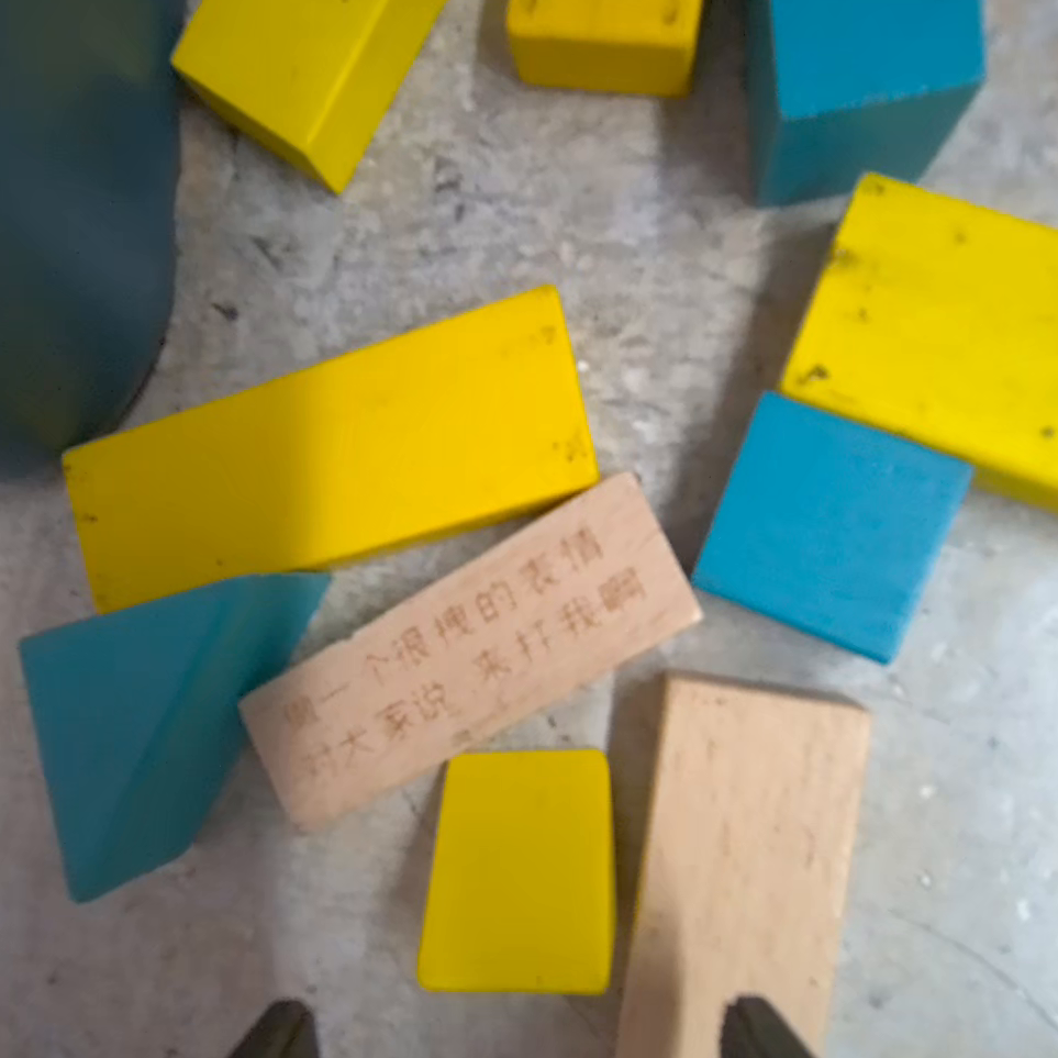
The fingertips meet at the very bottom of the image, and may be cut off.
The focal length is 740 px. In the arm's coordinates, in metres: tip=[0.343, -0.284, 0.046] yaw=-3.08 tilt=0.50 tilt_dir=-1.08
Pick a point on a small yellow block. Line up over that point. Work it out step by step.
Small yellow block: pixel (516, 870)
Going straight down, the gripper lands at: (536, 980)
Error right in the picture ≈ -0.003 m
Error up in the picture ≈ 0.013 m
Picture right, in the arm's axes = (cos(yaw), sin(yaw)) = (cos(-3.08), sin(-3.08)) = (-0.998, -0.062)
Picture up, in the arm's axes = (-sin(yaw), cos(yaw)) = (0.062, -0.998)
Move = error right * picture right + error up * picture up = -0.003 * (-0.998, -0.062) + 0.013 * (0.062, -0.998) = (0.004, -0.013) m
Goal = tip + move = (0.343, -0.284) + (0.004, -0.013) = (0.347, -0.297) m
Distance to move = sqrt(0.004^2 + (-0.013)^2) = 0.014 m
Lined up to begin with (within 0.02 m)? 0.014 < 0.02, so yes
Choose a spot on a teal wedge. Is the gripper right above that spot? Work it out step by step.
Teal wedge: pixel (144, 721)
Going straight down, the gripper lands at: (536, 980)
Error right in the picture ≈ -0.056 m
Error up in the picture ≈ 0.037 m
Picture right, in the arm's axes = (cos(yaw), sin(yaw)) = (cos(-3.08), sin(-3.08)) = (-0.998, -0.062)
Picture up, in the arm's axes = (-sin(yaw), cos(yaw)) = (0.062, -0.998)
Move = error right * picture right + error up * picture up = -0.056 * (-0.998, -0.062) + 0.037 * (0.062, -0.998) = (0.058, -0.033) m
Goal = tip + move = (0.343, -0.284) + (0.058, -0.033) = (0.401, -0.317) m
Distance to move = sqrt(0.058^2 + (-0.033)^2) = 0.067 m
Lined up (within 0.02 m)? 0.067 >= 0.02, so no
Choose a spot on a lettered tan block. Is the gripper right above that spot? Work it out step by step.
Lettered tan block: pixel (475, 653)
Going straight down, the gripper lands at: (536, 980)
Error right in the picture ≈ -0.010 m
Error up in the picture ≈ 0.046 m
Picture right, in the arm's axes = (cos(yaw), sin(yaw)) = (cos(-3.08), sin(-3.08)) = (-0.998, -0.062)
Picture up, in the arm's axes = (-sin(yaw), cos(yaw)) = (0.062, -0.998)
Move = error right * picture right + error up * picture up = -0.010 * (-0.998, -0.062) + 0.046 * (0.062, -0.998) = (0.013, -0.045) m
Goal = tip + move = (0.343, -0.284) + (0.013, -0.045) = (0.356, -0.329) m
Distance to move = sqrt(0.013^2 + (-0.045)^2) = 0.047 m
Lined up (within 0.02 m)? 0.047 >= 0.02, so no
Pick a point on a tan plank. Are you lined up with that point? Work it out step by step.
Tan plank: pixel (737, 882)
Going straight down, the gripper lands at: (536, 980)
Error right in the picture ≈ 0.030 m
Error up in the picture ≈ 0.014 m
Picture right, in the arm's axes = (cos(yaw), sin(yaw)) = (cos(-3.08), sin(-3.08)) = (-0.998, -0.062)
Picture up, in the arm's axes = (-sin(yaw), cos(yaw)) = (0.062, -0.998)
Move = error right * picture right + error up * picture up = 0.030 * (-0.998, -0.062) + 0.014 * (0.062, -0.998) = (-0.029, -0.016) m
Goal = tip + move = (0.343, -0.284) + (-0.029, -0.016) = (0.314, -0.300) m
Distance to move = sqrt((-0.029)^2 + (-0.016)^2) = 0.033 m
Lined up (within 0.02 m)? 0.033 >= 0.02, so no
